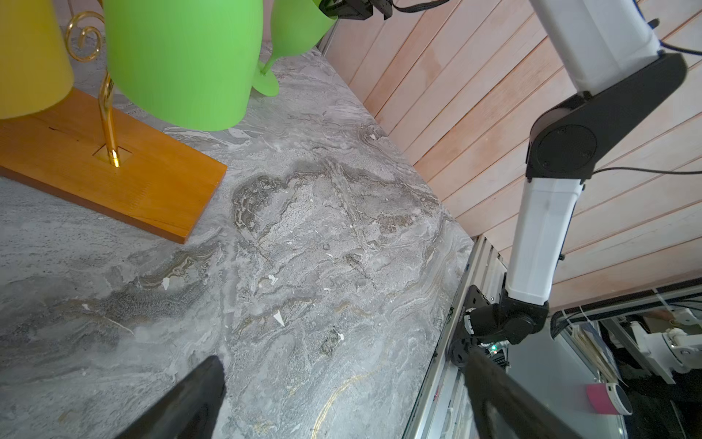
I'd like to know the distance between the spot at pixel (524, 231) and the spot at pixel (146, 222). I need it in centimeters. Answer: 48.8
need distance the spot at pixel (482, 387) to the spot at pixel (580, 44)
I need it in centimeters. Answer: 34.2
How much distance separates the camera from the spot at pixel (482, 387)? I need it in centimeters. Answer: 8.2
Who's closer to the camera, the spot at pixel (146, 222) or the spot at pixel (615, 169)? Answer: spot at pixel (146, 222)
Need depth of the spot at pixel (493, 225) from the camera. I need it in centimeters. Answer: 69.9
